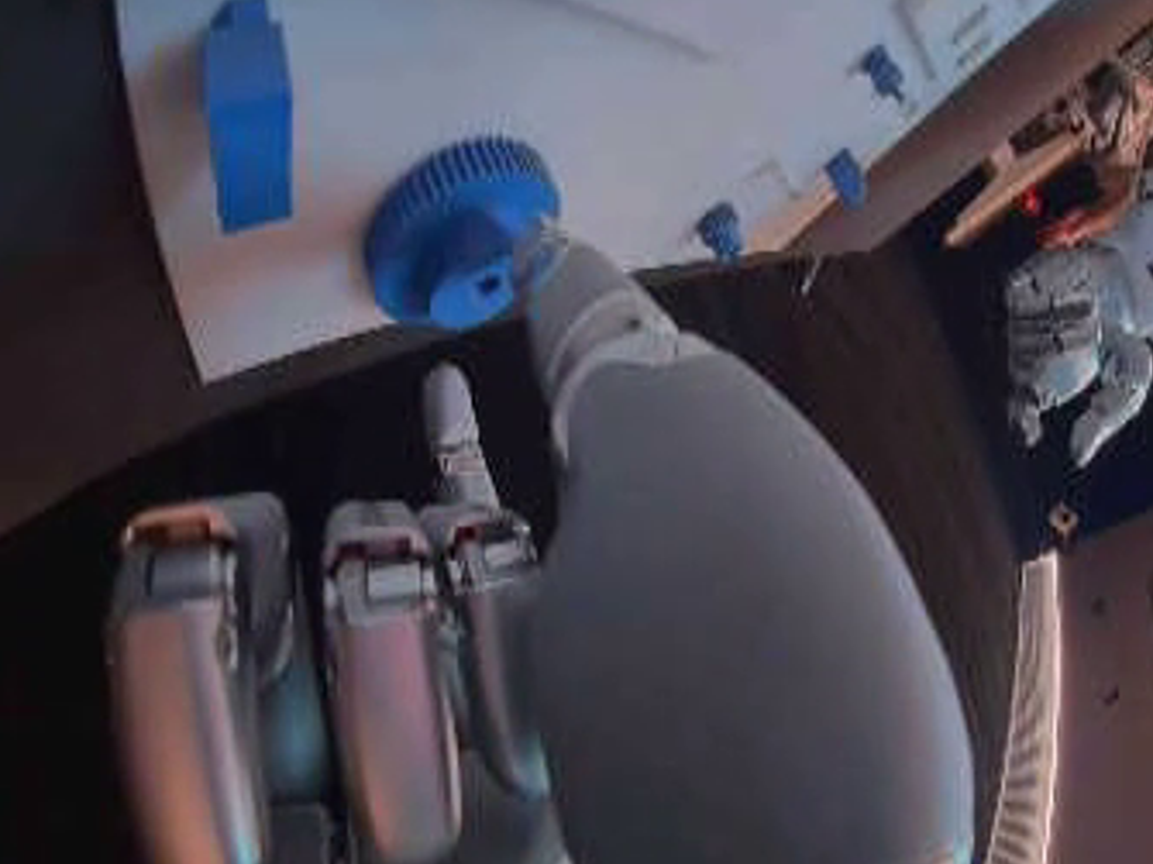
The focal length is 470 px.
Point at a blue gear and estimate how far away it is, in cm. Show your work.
Pixel: (459, 235)
Opposite edges: (407, 321), (504, 139)
Size in pixels = √((504 - 407)² + (321 - 139)²) = 206 px
True size ≈ 5.0 cm
Depth = focal length · true size / size in pixels = 470 · 5.0 / 206 = 11.4 cm
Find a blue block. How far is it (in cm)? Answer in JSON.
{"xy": [249, 111], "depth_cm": 4.6}
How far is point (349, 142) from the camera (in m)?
0.087
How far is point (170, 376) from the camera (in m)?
0.111
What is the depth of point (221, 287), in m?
0.097
